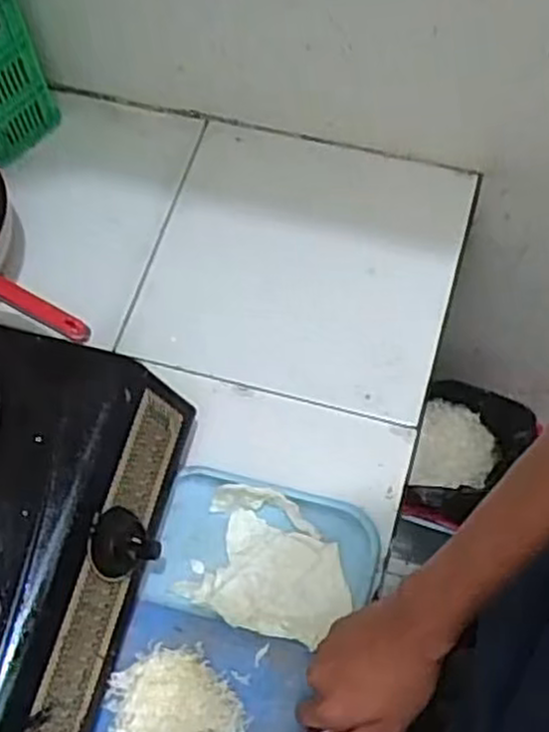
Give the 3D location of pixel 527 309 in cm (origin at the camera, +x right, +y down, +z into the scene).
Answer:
(33.5, -7.3, 105.6)

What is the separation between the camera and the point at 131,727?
0.569m

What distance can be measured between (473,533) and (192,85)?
0.585 meters

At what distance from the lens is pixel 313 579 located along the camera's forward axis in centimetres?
64.2

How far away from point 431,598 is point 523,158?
51.1 cm

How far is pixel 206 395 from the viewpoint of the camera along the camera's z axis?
0.724m

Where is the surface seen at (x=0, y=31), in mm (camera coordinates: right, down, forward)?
(-247, -298, 741)

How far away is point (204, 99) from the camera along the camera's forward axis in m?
0.883

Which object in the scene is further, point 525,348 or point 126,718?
point 525,348

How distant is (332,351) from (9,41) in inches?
16.11

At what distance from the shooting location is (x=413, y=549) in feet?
4.711

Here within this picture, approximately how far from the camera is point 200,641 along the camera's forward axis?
1.991 ft

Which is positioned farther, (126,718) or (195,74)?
(195,74)

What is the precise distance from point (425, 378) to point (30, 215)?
0.443 meters

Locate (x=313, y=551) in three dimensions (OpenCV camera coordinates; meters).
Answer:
(0.033, 0.156, 0.650)

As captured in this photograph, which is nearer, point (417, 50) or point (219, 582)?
point (219, 582)

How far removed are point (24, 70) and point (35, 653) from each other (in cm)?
54.5

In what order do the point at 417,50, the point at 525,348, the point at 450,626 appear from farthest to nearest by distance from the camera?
the point at 525,348
the point at 417,50
the point at 450,626

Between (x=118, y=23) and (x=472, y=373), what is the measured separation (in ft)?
2.120

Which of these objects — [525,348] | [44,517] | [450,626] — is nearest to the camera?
[450,626]

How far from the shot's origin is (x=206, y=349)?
0.741 meters

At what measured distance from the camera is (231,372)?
0.737 meters

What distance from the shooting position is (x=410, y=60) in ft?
2.518
